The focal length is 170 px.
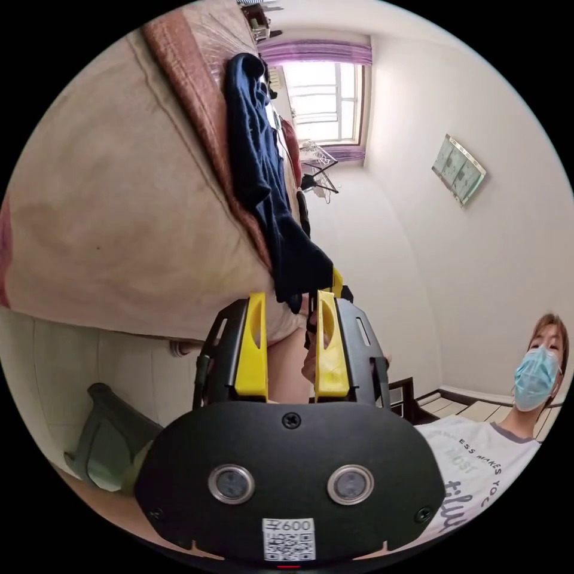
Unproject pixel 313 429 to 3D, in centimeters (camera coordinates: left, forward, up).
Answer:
(-0.7, 4.4, -4.4)

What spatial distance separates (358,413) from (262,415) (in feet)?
0.109

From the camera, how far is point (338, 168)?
457.2 cm

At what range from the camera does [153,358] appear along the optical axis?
692 millimetres

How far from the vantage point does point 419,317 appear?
302.2cm

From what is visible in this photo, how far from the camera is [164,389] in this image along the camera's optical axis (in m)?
0.695

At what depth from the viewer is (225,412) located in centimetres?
4.7

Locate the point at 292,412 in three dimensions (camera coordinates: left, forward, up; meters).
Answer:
(-0.001, 0.049, -0.041)

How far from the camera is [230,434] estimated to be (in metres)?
0.041

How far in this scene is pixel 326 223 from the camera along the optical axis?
4.106m

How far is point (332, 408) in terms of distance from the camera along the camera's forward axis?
0.162 ft

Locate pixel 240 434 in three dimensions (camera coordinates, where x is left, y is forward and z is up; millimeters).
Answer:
(16, 41, -46)

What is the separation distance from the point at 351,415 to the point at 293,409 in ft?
0.066

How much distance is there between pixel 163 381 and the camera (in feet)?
2.331
